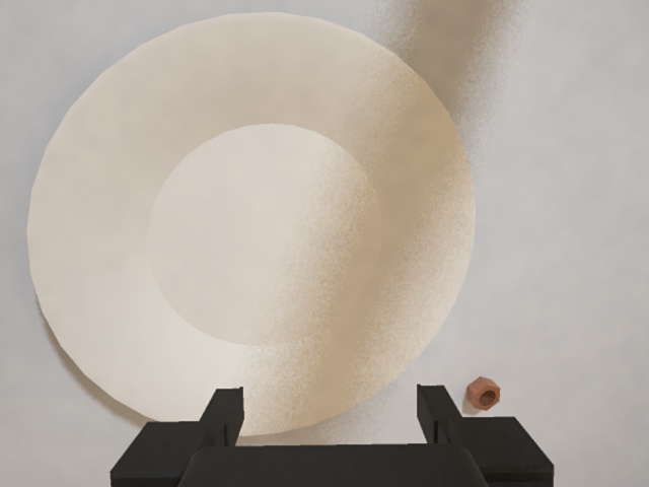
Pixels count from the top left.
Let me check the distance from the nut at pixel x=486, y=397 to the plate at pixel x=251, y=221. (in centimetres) 17.6 centimeters or so.
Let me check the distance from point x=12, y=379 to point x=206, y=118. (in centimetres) 14.0 centimeters or so.
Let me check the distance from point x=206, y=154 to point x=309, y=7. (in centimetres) 7.0 centimeters or so.
